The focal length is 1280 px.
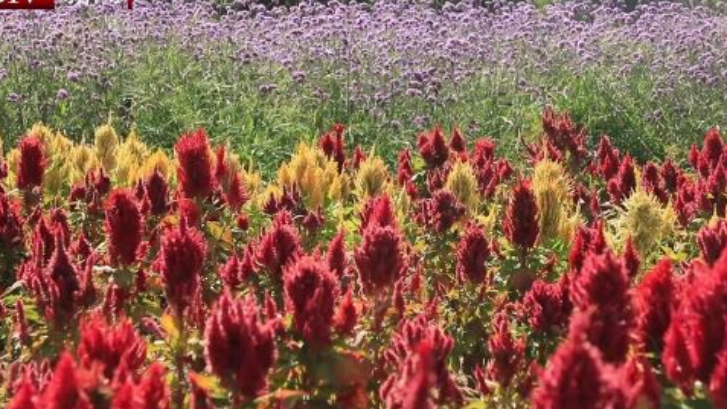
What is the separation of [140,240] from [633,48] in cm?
1030

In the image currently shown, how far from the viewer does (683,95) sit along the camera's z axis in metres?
12.3

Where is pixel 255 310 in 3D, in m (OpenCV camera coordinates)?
(-0.22, 0.22, 2.61)

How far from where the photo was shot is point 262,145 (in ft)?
31.8

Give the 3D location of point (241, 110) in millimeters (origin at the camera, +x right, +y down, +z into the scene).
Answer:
(-1031, -793, 10822)

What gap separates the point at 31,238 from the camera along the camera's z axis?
501 centimetres

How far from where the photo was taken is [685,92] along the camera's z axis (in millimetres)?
12291

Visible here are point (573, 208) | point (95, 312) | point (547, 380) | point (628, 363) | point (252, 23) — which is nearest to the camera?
point (547, 380)

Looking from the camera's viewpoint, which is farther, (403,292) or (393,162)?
(393,162)

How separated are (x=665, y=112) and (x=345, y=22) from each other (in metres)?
3.34

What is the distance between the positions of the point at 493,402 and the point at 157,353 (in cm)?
124

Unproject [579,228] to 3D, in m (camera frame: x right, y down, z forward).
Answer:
(0.87, 0.09, 5.11)

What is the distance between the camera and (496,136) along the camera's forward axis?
11.3 meters

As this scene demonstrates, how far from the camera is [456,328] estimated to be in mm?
4856

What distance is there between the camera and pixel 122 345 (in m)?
2.56

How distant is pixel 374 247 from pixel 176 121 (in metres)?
6.97

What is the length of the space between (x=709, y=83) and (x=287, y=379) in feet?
31.7

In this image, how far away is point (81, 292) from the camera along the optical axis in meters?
3.56

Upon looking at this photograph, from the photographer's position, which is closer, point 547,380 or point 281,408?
point 547,380

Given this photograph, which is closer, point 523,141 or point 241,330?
point 241,330

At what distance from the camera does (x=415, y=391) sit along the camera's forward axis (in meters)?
1.65

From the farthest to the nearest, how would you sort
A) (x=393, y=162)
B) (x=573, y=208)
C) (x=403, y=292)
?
1. (x=393, y=162)
2. (x=573, y=208)
3. (x=403, y=292)

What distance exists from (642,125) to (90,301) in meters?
8.85
